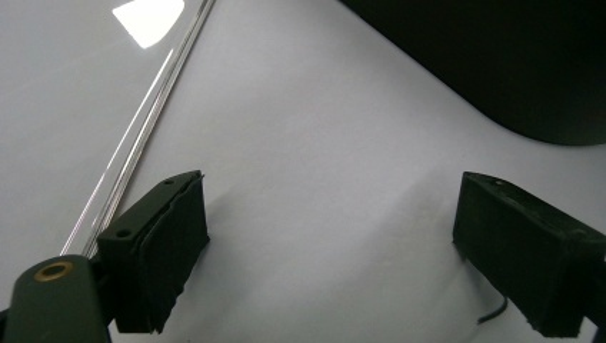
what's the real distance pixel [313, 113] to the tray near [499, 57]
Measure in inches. 2.6 inches
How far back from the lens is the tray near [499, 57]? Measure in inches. 3.9 inches
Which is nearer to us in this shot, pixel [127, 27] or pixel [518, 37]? pixel [518, 37]
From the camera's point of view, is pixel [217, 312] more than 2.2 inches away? yes
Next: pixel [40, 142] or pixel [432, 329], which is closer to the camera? pixel [432, 329]
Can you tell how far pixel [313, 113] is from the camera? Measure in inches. 4.8 inches
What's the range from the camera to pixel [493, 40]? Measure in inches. 3.9 inches
